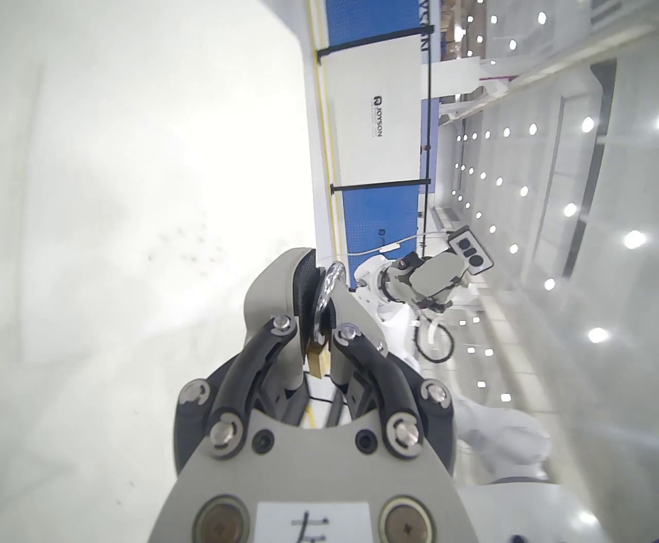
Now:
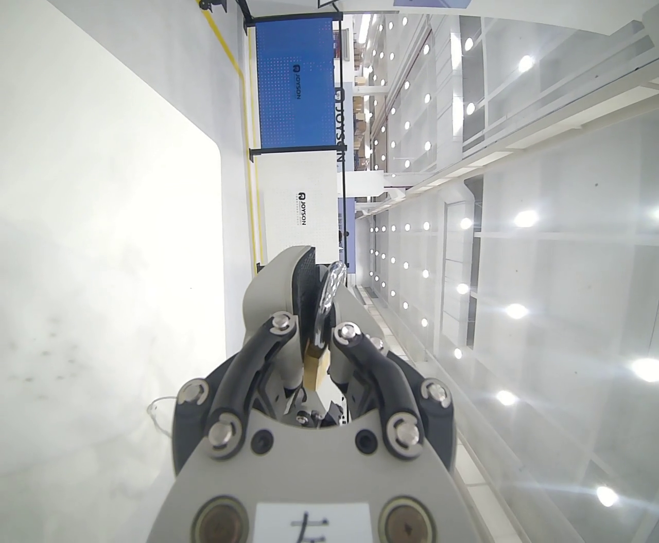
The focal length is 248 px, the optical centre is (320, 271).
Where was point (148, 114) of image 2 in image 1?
[238, 10]
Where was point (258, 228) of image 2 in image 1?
[330, 145]
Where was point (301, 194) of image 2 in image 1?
[377, 98]
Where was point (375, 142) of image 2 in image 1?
[468, 18]
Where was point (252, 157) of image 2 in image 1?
[320, 59]
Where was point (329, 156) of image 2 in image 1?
[411, 45]
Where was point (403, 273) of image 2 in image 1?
[495, 191]
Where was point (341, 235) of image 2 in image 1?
[422, 149]
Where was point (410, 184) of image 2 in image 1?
[515, 73]
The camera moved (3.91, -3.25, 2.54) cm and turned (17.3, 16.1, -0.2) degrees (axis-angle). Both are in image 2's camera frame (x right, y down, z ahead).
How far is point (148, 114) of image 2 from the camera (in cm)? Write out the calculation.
Same point in image 1: (238, 10)
Lens distortion: too large to triangulate
Depth by eye ≈ 33.1 cm
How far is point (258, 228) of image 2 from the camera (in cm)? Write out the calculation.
Same point in image 1: (330, 145)
Lens distortion: small
Corrected for the turn = (330, 145) rotated by (-17.3, -16.1, 0.2) degrees = (261, 227)
Disparity in x = 261 - 258 = 3 px, too small to triangulate
Depth by eye ≈ 305.8 cm
